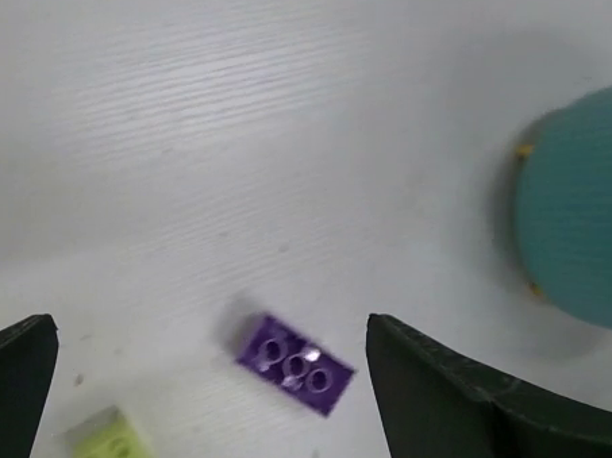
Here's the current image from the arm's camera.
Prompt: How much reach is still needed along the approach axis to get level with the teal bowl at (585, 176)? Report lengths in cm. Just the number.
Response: 12

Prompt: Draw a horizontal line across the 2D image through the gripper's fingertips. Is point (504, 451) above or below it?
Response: Below

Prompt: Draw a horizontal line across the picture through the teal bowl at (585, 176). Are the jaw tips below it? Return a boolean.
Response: True

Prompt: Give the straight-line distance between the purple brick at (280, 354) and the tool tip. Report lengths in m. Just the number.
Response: 0.14

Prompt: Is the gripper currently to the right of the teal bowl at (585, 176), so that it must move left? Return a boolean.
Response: False

